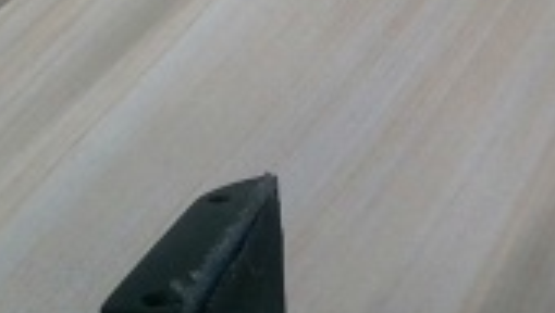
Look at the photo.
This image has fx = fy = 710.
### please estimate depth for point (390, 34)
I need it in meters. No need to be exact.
0.17 m

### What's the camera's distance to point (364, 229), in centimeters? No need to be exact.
14 cm

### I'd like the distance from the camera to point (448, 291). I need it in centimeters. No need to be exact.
14 cm

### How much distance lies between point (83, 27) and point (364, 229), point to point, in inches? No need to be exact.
3 in

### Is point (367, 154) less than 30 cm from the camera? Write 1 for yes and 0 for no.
1

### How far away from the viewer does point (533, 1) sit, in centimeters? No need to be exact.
17 cm

